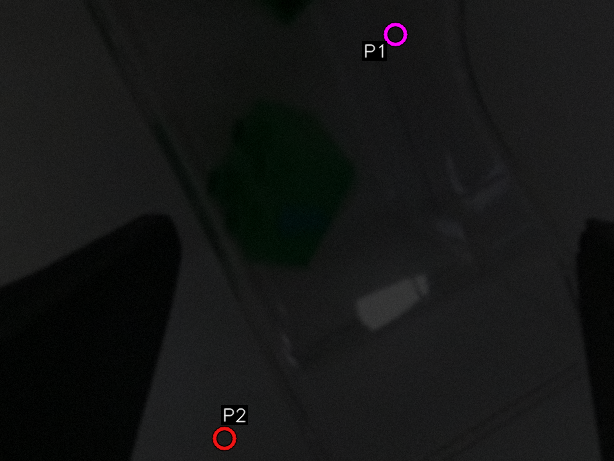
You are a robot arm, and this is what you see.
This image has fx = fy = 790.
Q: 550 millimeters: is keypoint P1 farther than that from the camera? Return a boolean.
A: false
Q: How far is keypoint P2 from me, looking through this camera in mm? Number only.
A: 260
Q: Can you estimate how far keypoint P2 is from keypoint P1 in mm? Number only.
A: 137
